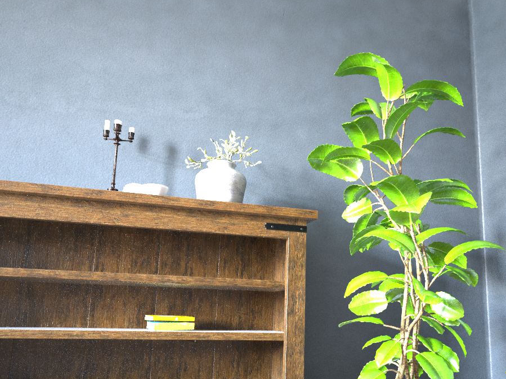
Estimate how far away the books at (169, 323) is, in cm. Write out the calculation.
Edge pixels: (146, 322), (194, 323)
Actual span: about 21.9 cm
Span in pixels = sqrt((194 - 146)^2 + (323 - 322)^2) = 48 px
Focal length: about 500 px
Distance = focal length * actual span / span in pixels = 500 * 21.9 / 48 = 228.1 cm
